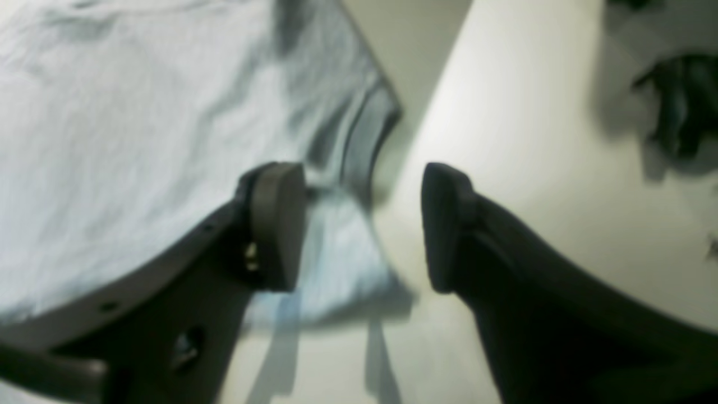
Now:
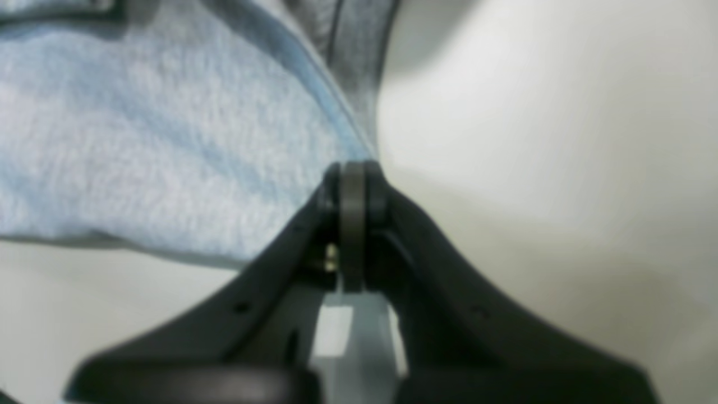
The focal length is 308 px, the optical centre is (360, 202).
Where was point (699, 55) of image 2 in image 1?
[526, 166]
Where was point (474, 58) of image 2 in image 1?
[414, 197]
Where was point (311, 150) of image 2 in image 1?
[340, 268]
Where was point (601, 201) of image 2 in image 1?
hidden
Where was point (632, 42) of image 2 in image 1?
[490, 169]
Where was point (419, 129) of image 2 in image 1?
[396, 241]
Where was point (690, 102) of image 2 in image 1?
[532, 190]
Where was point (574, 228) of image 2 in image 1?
hidden
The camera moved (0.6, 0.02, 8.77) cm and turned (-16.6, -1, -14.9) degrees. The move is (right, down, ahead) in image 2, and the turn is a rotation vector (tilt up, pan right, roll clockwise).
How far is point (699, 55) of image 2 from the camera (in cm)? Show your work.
In image 1: (526, 166)
Lens distortion: too large to triangulate
Estimated depth ≈ 10.6 cm
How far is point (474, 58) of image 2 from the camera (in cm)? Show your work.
In image 1: (414, 197)
Lens distortion: small
With the camera's turn undone = (414, 197) rotated by (16.6, 1, 14.9) degrees = (433, 121)
Disparity in y = 121 − 58 = 63 px
Pixels from centre = 121 − 202 = -81 px
Depth = (focal length × move down − pixels from centre × move ahead) / disparity = (308 × 0.02 − (-81) × 8.77) / 63 = (6.16 − (-710.37)) / 63 = 716.53 / 63 = 11.4 cm
